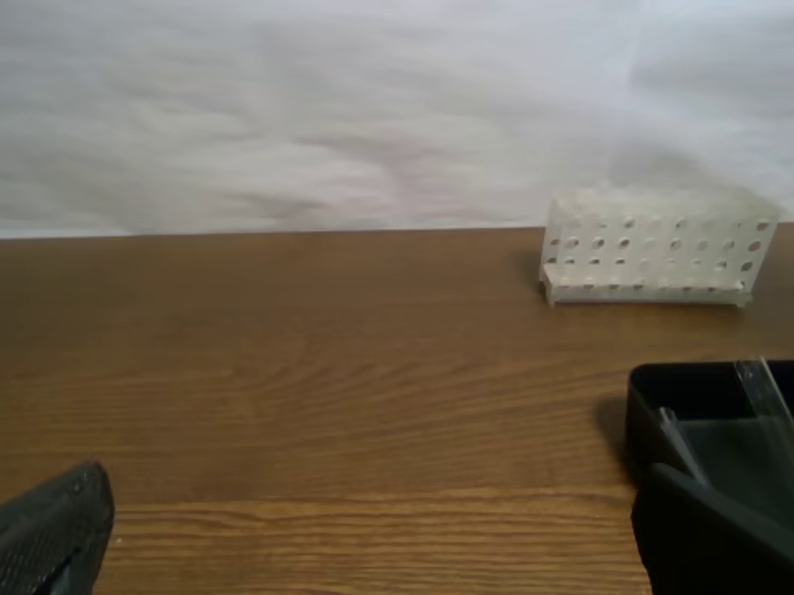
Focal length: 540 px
(1) Gripper needs to go left or right to reach the white perforated tube rack located at <657, 245>? Return JSON.
Solution: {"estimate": "right"}
(2) How far does the arm still need to advance before the fingertips are even with the white perforated tube rack located at <657, 245>, in cm? Return JSON.
Solution: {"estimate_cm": 36.7}
